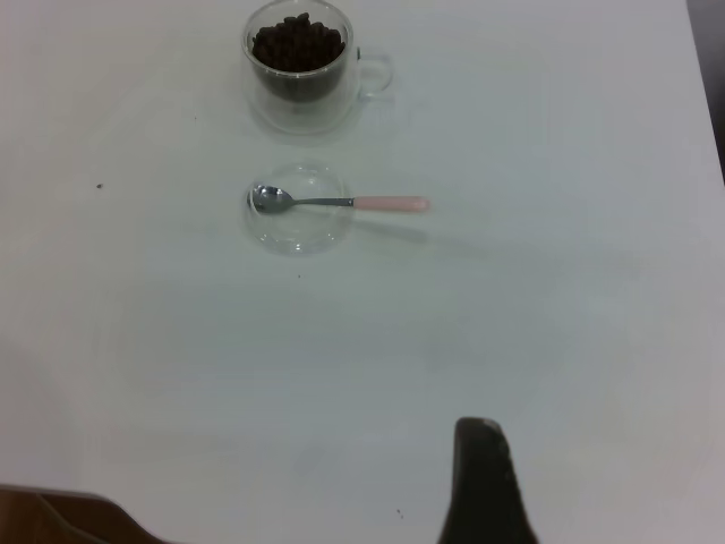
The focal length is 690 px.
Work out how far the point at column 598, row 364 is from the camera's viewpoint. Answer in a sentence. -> The point at column 598, row 364 appears at a camera distance of 49.4cm.
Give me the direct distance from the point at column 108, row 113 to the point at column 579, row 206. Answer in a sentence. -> In the real scene, the point at column 108, row 113 and the point at column 579, row 206 are separated by 40.9cm, point to point.
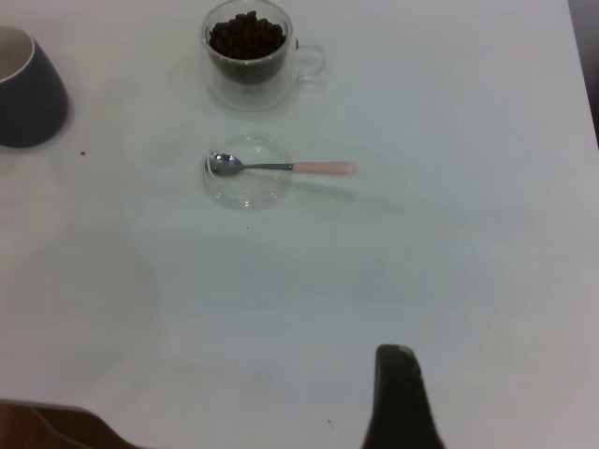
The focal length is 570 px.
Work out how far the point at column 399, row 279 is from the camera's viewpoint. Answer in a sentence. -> The point at column 399, row 279 appears at a camera distance of 50.4cm.
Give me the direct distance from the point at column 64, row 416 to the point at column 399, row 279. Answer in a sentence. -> In the real scene, the point at column 64, row 416 and the point at column 399, row 279 are separated by 29.6cm, point to point.
